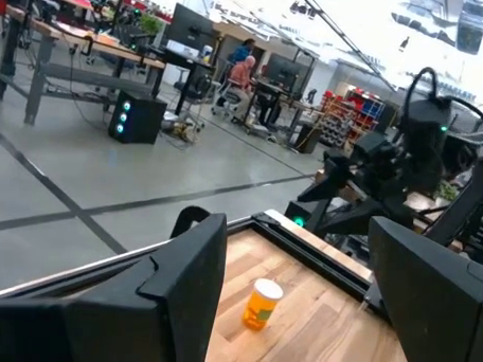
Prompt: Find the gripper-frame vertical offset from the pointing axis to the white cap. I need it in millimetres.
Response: 284 mm down

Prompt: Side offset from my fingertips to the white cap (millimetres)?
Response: 17 mm to the left

